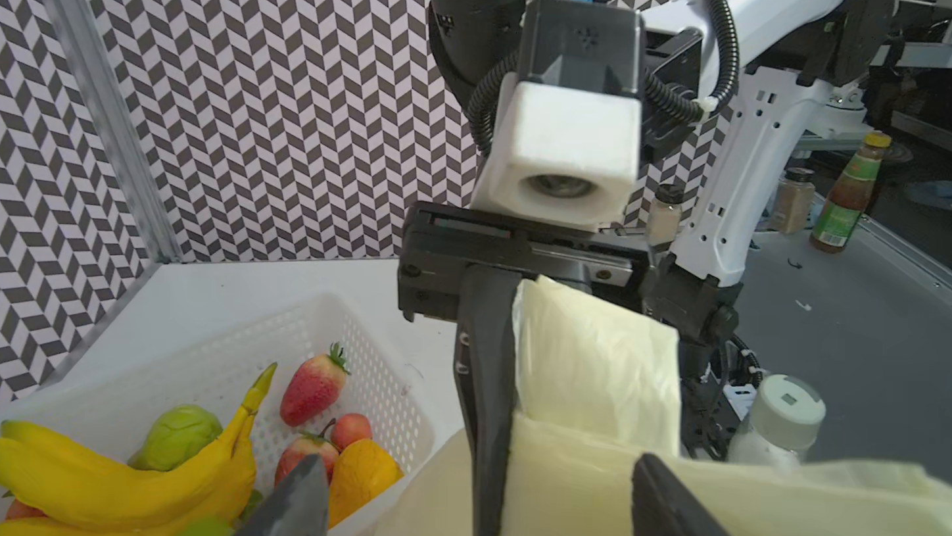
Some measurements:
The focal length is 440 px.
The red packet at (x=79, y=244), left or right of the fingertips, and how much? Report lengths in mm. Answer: This photo doesn't show any red packet.
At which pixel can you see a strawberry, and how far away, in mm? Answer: (x=313, y=385), 455 mm
